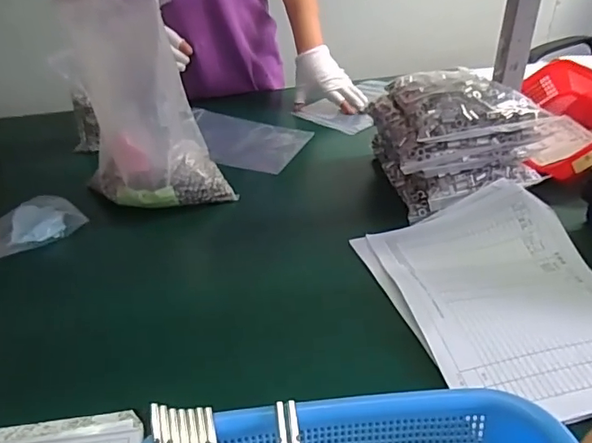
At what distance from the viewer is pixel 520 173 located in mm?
654

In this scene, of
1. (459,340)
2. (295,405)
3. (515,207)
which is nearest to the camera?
(295,405)

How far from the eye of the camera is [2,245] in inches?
24.68

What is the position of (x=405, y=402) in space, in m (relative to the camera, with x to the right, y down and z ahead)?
(0.078, 0.130, 0.363)

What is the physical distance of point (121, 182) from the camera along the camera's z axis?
696 mm

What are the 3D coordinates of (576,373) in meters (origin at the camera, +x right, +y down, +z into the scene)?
(0.233, 0.128, 0.434)

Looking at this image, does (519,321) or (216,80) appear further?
(216,80)

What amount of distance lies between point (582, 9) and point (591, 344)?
1.54 meters

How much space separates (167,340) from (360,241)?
0.46 m

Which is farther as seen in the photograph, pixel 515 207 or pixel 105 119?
pixel 105 119

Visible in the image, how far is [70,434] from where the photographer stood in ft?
1.33

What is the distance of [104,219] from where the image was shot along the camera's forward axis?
791 mm

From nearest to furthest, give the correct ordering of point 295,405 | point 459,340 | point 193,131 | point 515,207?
point 295,405
point 459,340
point 515,207
point 193,131

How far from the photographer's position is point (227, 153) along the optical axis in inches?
32.43

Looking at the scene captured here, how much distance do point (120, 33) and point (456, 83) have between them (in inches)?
16.89

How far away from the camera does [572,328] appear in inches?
18.79

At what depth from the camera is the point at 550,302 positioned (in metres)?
0.52

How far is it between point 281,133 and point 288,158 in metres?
0.08

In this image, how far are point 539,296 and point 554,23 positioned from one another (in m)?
1.48

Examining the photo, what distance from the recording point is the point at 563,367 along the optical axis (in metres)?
0.44

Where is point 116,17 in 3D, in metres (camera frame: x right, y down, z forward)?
(-0.229, -0.260, 0.648)

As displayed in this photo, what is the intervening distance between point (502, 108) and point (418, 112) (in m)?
0.09

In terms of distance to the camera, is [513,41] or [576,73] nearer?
[513,41]
